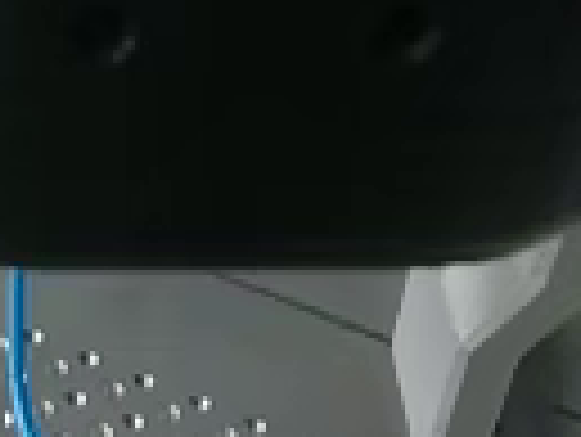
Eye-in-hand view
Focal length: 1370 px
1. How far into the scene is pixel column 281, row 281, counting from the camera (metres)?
0.52 m
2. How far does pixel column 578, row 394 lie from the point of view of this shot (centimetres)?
54 cm
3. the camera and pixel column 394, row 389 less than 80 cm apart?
yes
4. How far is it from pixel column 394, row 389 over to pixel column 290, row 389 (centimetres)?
4 cm
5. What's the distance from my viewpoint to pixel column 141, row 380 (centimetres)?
45 cm
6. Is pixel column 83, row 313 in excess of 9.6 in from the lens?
yes
